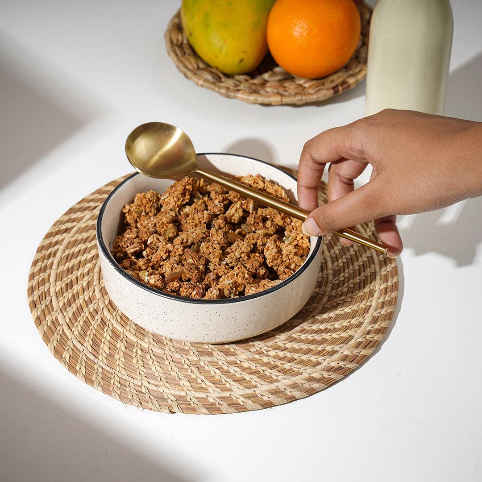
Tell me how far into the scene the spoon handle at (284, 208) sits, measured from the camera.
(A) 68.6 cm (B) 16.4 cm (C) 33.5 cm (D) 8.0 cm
(A)
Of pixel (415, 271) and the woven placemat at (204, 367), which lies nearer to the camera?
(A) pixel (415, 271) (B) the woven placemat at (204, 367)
(B)
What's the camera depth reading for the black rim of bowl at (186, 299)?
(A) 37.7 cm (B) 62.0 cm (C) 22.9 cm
(B)
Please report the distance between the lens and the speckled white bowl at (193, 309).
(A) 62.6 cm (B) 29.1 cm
(A)
